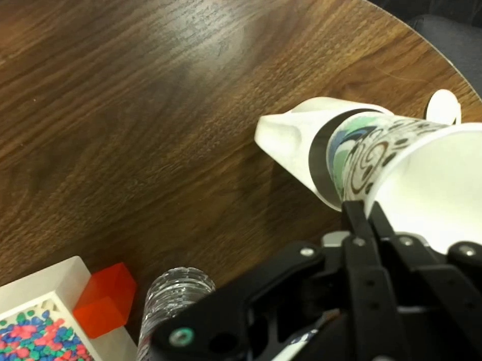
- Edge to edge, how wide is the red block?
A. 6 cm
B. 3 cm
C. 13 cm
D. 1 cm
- A.
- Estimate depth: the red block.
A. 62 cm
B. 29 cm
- B.
